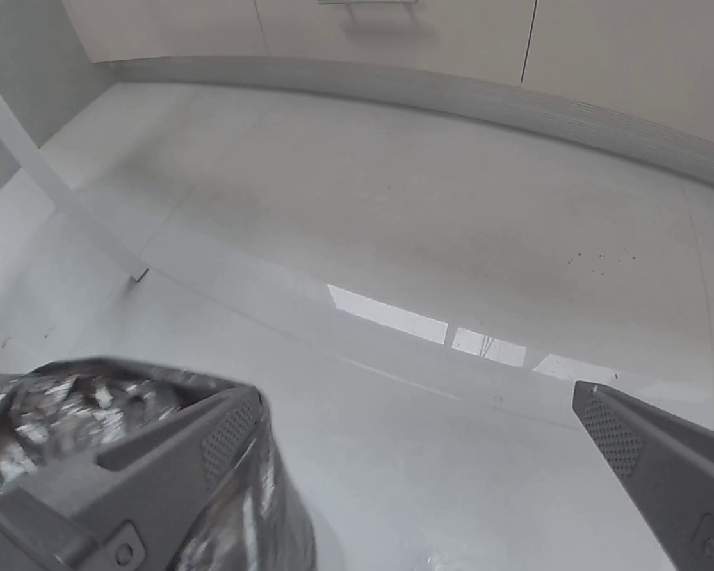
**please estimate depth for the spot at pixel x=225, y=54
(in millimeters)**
562 mm

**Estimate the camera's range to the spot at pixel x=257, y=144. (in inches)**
22.5 in

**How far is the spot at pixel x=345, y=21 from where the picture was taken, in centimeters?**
40.6 cm

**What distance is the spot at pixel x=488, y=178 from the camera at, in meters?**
0.451 m

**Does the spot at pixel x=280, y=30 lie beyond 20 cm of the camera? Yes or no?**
yes

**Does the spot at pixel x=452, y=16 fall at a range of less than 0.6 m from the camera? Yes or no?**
yes

